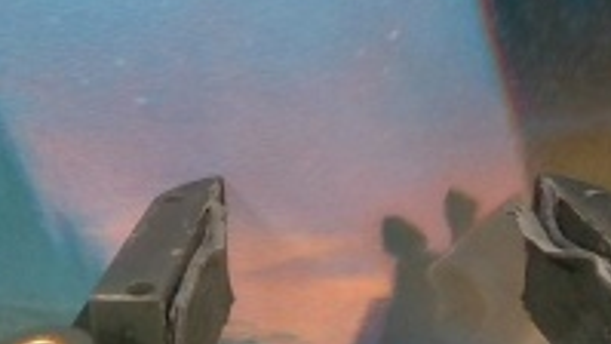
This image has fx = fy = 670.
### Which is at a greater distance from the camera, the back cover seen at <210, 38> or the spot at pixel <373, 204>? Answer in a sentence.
Of the two, the back cover seen at <210, 38> and the spot at pixel <373, 204>, the farther is the spot at pixel <373, 204>.

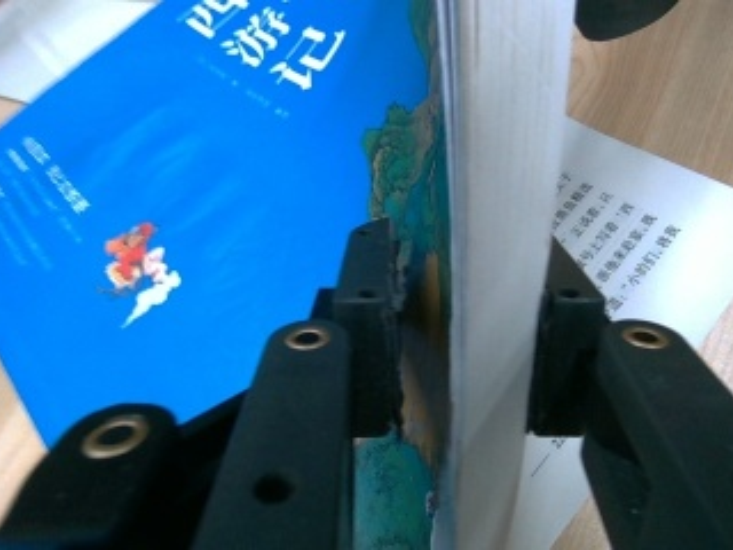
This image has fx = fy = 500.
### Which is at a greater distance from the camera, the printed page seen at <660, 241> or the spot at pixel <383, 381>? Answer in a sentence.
Of the two, the printed page seen at <660, 241> and the spot at pixel <383, 381>, the farther is the printed page seen at <660, 241>.

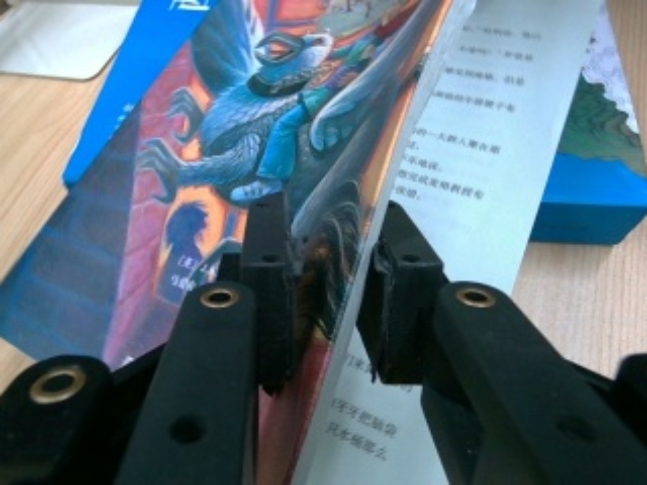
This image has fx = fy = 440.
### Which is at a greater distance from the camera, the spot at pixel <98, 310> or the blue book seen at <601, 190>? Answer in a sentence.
Of the two, the spot at pixel <98, 310> and the blue book seen at <601, 190>, the farther is the blue book seen at <601, 190>.

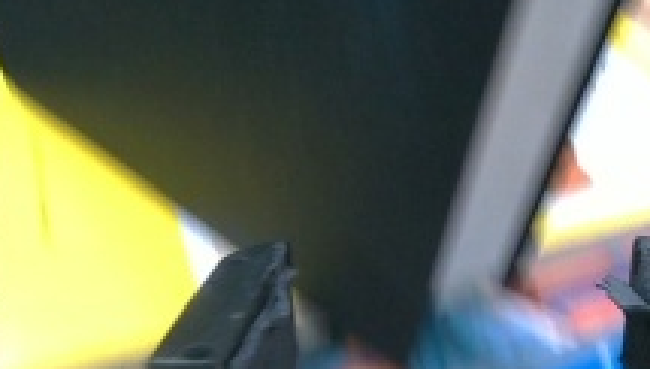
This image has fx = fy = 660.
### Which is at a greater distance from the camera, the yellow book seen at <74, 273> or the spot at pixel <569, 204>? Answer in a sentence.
Of the two, the yellow book seen at <74, 273> and the spot at pixel <569, 204>, the farther is the spot at pixel <569, 204>.

